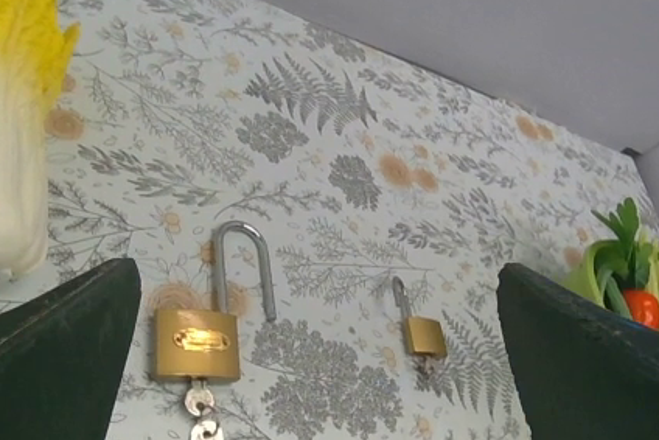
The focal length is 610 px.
Tell me how much farther the gripper must advance to line up with the thin metal key at column 207, row 434.
=> 5.0 cm
Is the brass padlock at column 195, row 338 left or right of the gripper, and by how much?
=> Left: 8.1 cm
If the hand keeps moving straight where it points, how far until the fingertips are level with the brass padlock at column 195, row 338?
=> 10.3 cm
Tell me which way, left or right, the TCP should go for the thin metal key at column 207, row 434.
=> Left
